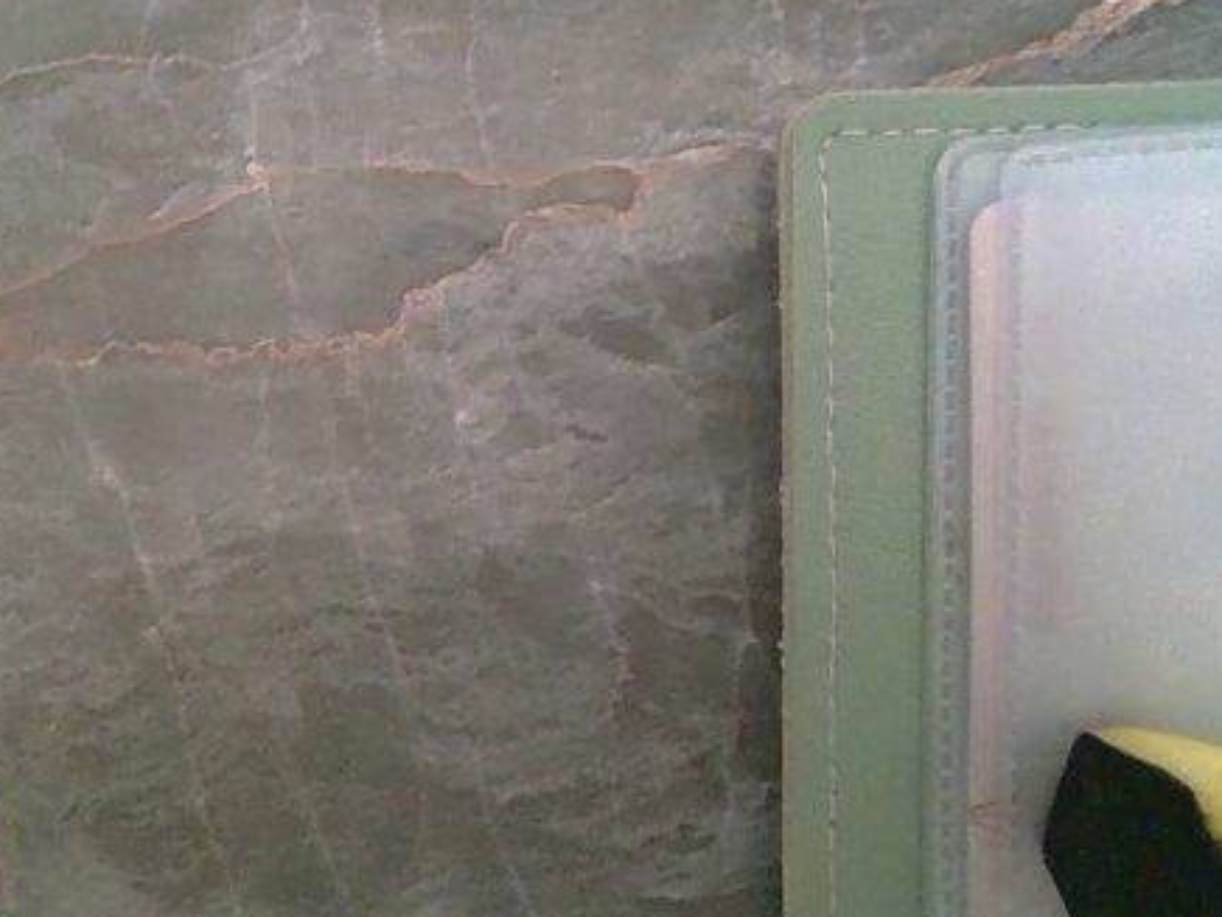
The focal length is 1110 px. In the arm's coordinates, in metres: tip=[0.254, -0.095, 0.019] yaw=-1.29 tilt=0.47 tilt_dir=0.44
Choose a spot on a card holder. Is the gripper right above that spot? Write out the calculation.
Card holder: at (856, 601)
Where the gripper would land: (530, 741)
Error right in the picture ≈ 0.029 m
Error up in the picture ≈ 0.015 m
Picture right, in the arm's axes = (cos(yaw), sin(yaw)) = (cos(-1.29), sin(-1.29)) = (0.277, -0.961)
Picture up, in the arm's axes = (-sin(yaw), cos(yaw)) = (0.961, 0.277)
Move = error right · picture right + error up · picture up = 0.029 · (0.277, -0.961) + 0.015 · (0.961, 0.277) = (0.022, -0.024) m
New position = tip + move = (0.254, -0.095) + (0.022, -0.024) = (0.276, -0.119) m
Distance to move = √(0.022² + (-0.024)²) = 0.033 m
Lined up (within 0.02 m)? 0.033 ≥ 0.02, so no
